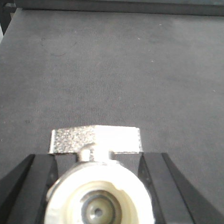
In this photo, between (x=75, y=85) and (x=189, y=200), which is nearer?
(x=189, y=200)

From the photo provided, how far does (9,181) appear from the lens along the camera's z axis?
0.091 m

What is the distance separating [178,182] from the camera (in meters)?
0.096

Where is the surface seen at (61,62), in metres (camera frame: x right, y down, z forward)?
(-0.137, -0.134, 0.621)

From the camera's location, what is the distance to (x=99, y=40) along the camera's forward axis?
27.81 inches

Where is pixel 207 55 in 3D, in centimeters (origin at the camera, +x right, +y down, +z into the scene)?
(27.4, -16.5, 69.6)

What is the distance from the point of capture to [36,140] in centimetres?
44.5

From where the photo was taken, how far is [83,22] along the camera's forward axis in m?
0.774

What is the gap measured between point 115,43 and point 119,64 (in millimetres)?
102

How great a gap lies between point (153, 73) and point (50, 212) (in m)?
0.571

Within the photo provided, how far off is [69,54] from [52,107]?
0.685ft

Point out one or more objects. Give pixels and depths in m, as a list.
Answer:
- flat butterfly handle (95,140): 0.114 m
- silver valve (97,188): 0.096 m
- belt (113,69): 0.621 m

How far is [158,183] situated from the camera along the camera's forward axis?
0.311 ft

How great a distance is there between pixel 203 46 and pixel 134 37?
0.206m

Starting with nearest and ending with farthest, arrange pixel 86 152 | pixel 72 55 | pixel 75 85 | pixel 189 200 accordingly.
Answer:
pixel 189 200
pixel 86 152
pixel 75 85
pixel 72 55

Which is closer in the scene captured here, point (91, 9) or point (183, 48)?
point (183, 48)

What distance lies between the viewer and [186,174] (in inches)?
17.20

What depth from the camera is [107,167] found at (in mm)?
99
